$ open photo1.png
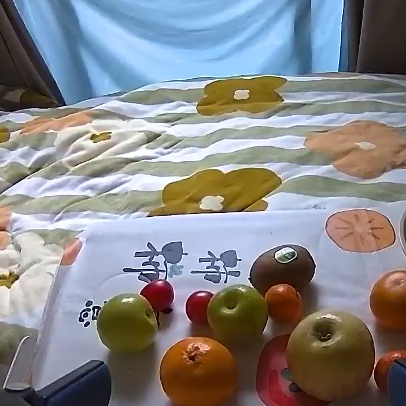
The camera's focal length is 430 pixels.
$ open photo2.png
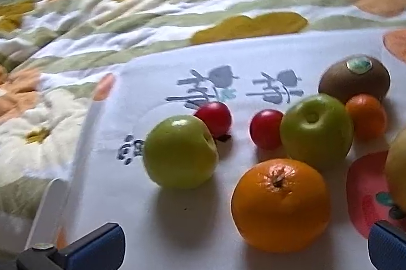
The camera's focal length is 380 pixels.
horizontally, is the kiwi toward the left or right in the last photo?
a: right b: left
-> a
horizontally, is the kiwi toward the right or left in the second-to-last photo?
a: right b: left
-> a
